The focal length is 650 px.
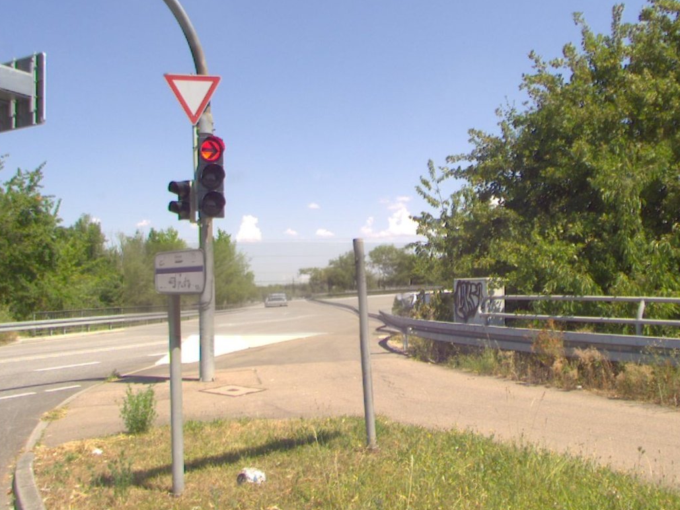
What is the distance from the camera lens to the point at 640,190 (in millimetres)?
8039

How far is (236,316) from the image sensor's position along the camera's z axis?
4488 mm

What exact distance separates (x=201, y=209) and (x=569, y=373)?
5.44 meters

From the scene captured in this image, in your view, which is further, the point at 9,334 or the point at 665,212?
the point at 9,334

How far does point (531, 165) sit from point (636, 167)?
2795mm

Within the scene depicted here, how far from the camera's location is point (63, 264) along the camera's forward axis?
130 ft

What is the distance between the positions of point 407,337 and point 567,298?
4266mm

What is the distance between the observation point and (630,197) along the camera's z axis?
27.0 ft

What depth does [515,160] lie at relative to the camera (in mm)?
11901

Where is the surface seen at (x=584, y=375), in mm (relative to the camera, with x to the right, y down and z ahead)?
(3100, 1462, 7962)

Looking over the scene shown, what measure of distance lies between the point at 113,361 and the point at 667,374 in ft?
38.2

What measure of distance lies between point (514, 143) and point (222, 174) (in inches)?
210

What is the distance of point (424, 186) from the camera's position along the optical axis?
19145 millimetres

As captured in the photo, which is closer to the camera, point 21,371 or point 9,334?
point 21,371

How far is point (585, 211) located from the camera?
32.4 feet

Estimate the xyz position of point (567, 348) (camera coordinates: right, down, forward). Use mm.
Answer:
(2891, 1141, 8025)

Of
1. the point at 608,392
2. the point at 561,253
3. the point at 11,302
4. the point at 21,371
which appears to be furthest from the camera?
the point at 11,302

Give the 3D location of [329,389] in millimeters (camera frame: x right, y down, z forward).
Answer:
(-124, 1683, 8398)

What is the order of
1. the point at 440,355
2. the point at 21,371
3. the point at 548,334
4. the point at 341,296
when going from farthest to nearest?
the point at 21,371 > the point at 440,355 > the point at 548,334 > the point at 341,296

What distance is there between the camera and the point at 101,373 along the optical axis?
11.6 metres

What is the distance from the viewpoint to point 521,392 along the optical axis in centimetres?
756

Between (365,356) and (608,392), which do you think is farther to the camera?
(365,356)

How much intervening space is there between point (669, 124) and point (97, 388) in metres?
9.45
